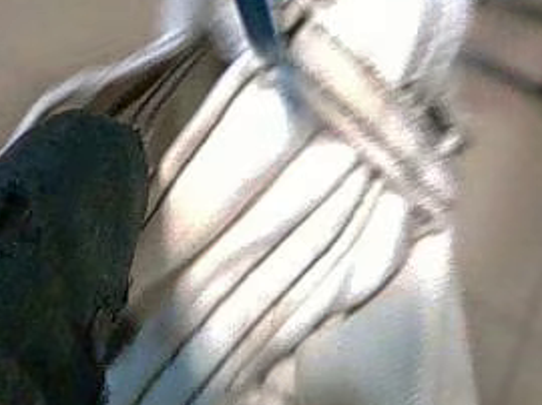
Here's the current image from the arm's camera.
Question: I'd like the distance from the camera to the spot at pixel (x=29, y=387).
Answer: 7.1 centimeters

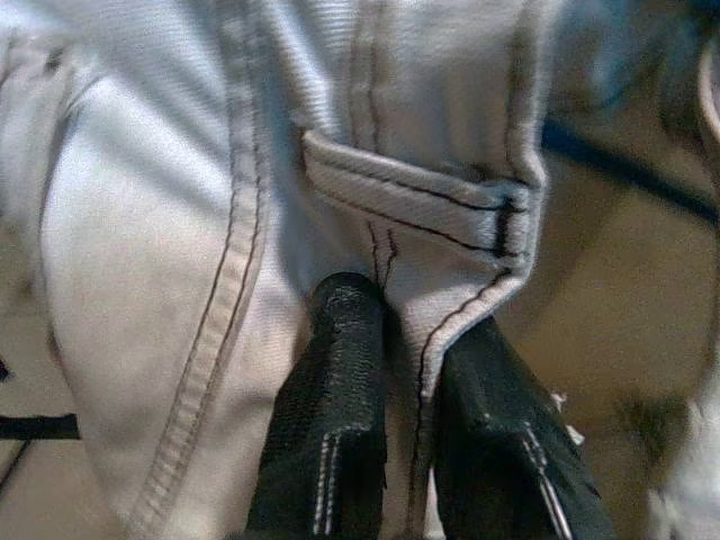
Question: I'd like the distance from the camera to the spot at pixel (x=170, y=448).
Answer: 10.7 centimeters

